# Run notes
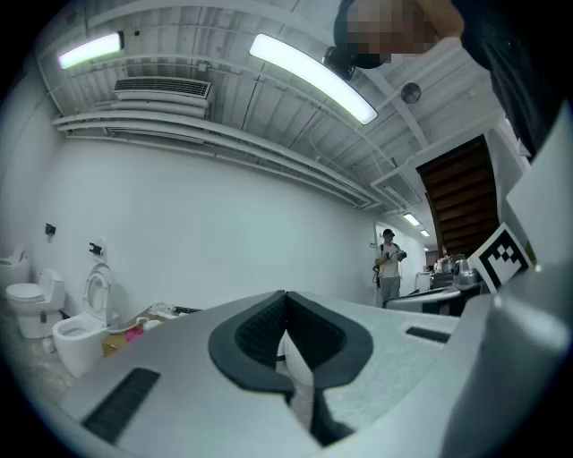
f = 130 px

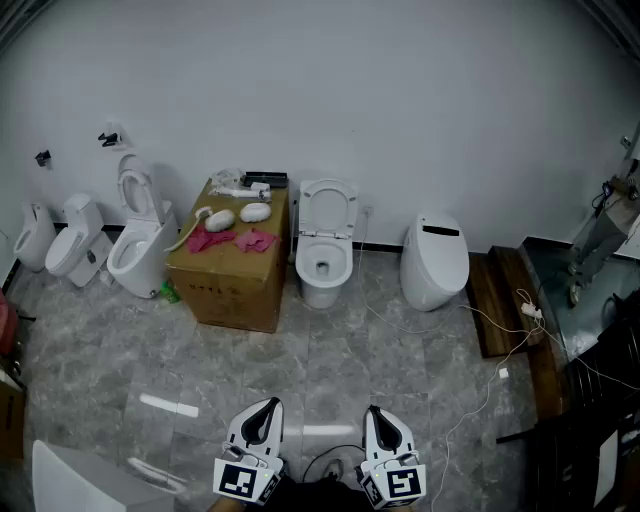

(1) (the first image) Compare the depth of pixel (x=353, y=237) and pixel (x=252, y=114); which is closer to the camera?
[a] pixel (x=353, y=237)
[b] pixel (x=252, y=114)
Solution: [b] pixel (x=252, y=114)
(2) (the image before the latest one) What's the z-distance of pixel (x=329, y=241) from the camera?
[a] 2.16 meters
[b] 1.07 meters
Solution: [a] 2.16 meters
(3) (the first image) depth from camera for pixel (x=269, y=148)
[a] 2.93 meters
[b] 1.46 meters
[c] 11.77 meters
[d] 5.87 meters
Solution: [b] 1.46 meters
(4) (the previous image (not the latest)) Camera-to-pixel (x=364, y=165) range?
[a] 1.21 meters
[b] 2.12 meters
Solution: [b] 2.12 meters
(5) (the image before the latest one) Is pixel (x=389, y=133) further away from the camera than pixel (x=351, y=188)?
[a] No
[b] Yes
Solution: [a] No
